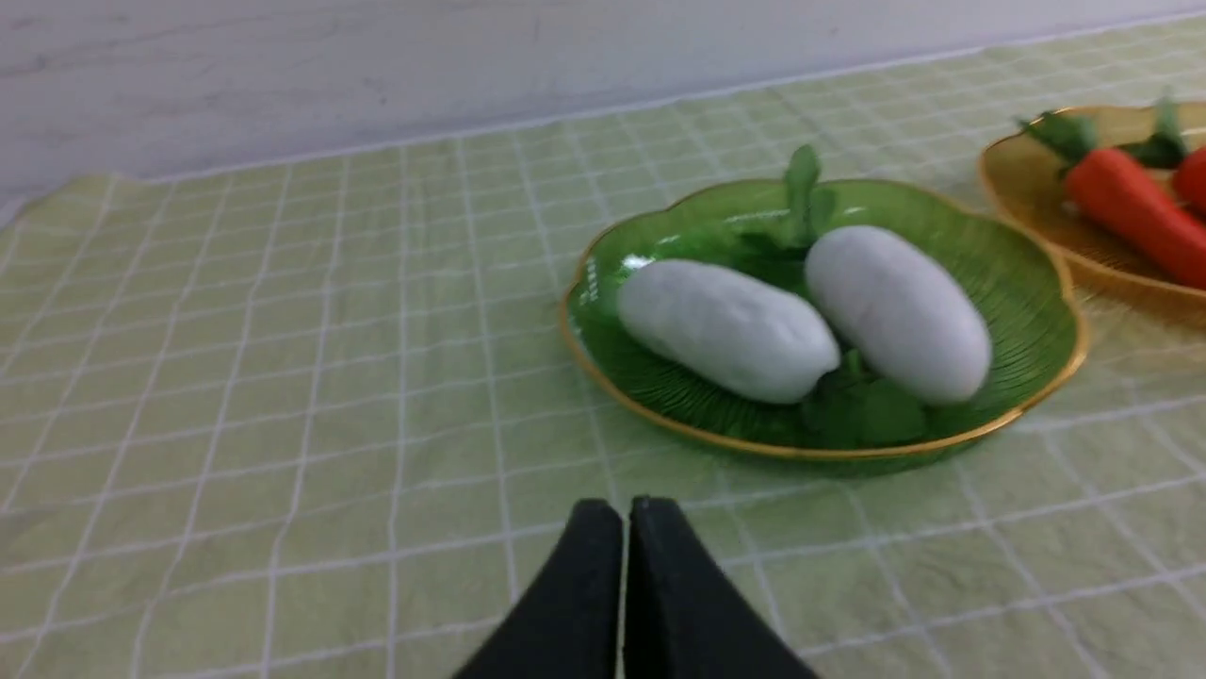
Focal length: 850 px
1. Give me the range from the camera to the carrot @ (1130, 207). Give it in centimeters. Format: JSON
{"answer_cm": 47.9}
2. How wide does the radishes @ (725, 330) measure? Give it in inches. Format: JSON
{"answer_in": 2.1}
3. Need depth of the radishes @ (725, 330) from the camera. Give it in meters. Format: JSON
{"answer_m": 0.394}
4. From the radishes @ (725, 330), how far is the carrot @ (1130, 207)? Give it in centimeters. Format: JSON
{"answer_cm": 26.3}
